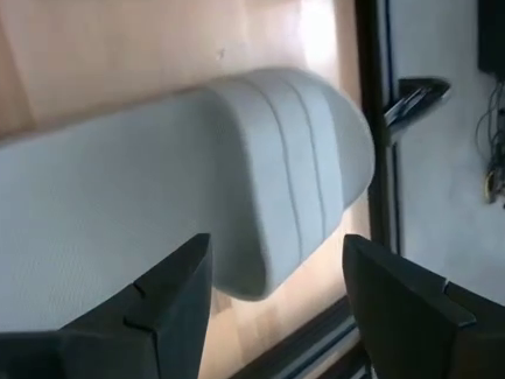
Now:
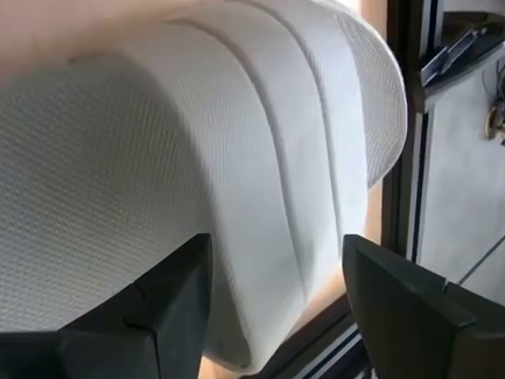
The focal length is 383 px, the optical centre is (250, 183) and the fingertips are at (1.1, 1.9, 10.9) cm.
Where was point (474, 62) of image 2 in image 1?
[428, 109]
